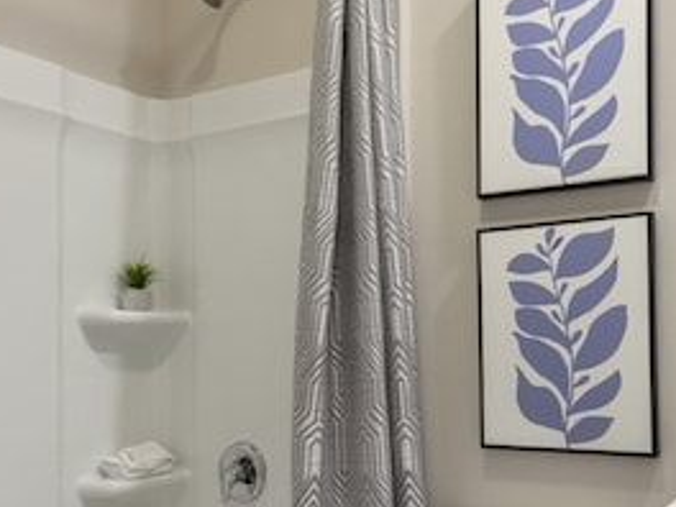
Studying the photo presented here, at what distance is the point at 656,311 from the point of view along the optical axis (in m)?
1.52

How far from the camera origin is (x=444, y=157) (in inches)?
75.4

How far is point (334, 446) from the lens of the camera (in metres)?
1.74

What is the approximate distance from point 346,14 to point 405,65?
0.76 ft

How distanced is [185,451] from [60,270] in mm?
637

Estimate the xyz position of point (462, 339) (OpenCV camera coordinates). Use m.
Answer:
(0.31, 0.21, 1.82)

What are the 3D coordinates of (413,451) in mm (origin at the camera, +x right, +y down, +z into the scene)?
(181, 468, 1724)

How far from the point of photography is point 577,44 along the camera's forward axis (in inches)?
66.5

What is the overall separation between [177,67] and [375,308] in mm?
1266

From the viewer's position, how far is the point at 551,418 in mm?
1627

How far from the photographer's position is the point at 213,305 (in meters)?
2.37

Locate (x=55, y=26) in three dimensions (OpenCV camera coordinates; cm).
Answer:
(-76, -61, 237)

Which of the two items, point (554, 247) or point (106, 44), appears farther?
point (106, 44)

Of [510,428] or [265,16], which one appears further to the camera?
[265,16]

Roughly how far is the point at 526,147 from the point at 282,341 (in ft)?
2.93

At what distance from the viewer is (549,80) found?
5.66 feet

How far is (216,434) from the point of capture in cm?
230

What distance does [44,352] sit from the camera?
86.1 inches

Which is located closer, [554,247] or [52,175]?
[554,247]

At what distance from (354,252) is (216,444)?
87 cm

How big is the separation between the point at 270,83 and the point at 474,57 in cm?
66
